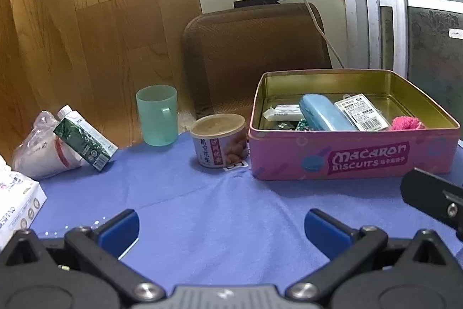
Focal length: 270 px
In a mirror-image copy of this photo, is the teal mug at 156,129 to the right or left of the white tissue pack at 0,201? Left.
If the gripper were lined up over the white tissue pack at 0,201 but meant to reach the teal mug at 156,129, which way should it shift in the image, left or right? Right.
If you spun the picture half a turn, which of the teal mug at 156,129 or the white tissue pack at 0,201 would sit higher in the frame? The white tissue pack.
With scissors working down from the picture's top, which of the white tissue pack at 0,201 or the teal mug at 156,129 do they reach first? The teal mug.
